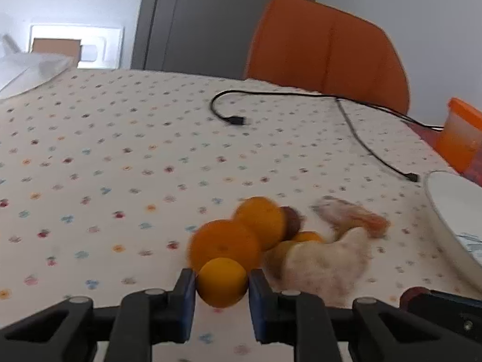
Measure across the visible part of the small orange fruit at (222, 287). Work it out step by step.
Physical size ≈ 2.1 cm
Opposite edges: (222, 257), (222, 308)
Apparent size = 308 - 257 = 51 px
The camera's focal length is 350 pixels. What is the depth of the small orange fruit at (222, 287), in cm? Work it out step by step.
Depth = focal length · physical size / apparent size = 350 · 2.1 / 51 = 14.4 cm
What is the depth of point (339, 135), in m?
0.459
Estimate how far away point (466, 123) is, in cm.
46.8
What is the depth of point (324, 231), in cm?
28.3
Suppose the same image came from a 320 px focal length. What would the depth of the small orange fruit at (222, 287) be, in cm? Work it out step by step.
Depth = focal length · physical size / apparent size = 320 · 2.1 / 51 = 13.2 cm
